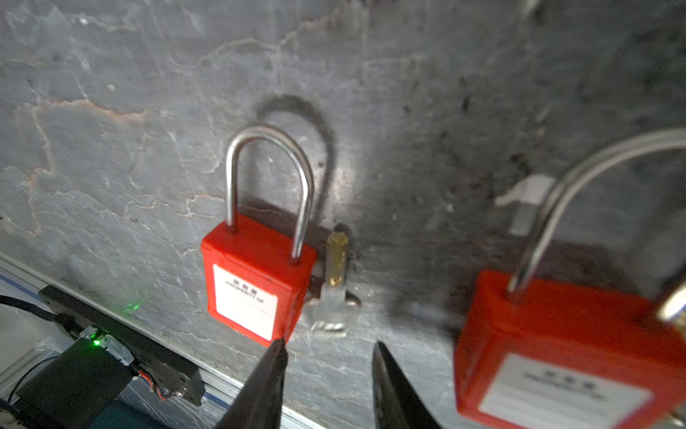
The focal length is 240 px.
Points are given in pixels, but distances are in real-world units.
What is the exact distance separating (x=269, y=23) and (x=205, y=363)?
0.237 meters

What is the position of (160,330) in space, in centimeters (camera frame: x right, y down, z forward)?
(-14.2, 9.2, 20.5)

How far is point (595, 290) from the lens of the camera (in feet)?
0.213

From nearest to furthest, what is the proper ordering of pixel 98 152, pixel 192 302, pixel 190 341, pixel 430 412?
pixel 430 412 < pixel 98 152 < pixel 192 302 < pixel 190 341

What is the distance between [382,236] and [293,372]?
4.78 inches

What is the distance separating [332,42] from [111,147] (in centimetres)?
11.1

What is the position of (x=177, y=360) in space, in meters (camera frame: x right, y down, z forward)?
(-0.135, 0.122, 0.216)

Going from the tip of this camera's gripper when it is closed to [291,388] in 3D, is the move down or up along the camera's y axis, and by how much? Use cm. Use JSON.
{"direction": "down", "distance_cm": 6.2}

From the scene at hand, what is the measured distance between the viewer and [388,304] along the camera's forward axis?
0.096 meters

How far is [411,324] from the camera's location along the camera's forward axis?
0.097 m

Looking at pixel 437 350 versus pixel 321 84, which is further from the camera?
pixel 437 350

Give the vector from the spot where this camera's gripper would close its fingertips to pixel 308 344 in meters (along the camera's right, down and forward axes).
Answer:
(-0.009, 0.015, 0.037)

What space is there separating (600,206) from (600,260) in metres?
0.015

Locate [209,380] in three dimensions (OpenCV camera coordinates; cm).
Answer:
(-11.1, 14.5, 22.5)

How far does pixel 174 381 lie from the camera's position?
0.230m

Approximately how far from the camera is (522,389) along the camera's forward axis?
0.065m

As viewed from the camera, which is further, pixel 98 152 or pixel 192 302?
pixel 192 302

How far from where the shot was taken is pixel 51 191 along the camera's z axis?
15.1 centimetres

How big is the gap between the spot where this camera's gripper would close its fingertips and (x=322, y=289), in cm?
2.2

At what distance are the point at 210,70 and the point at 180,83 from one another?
0.047 ft

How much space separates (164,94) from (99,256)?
157 mm

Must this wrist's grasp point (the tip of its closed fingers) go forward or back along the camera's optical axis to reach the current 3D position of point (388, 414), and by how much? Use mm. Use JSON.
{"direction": "back", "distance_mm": 20}

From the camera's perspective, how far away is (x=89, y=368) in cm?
21.1

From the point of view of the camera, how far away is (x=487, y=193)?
0.063 m

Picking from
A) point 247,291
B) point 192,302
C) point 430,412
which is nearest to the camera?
point 430,412

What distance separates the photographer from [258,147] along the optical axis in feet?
0.267

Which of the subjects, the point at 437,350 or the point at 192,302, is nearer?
the point at 437,350
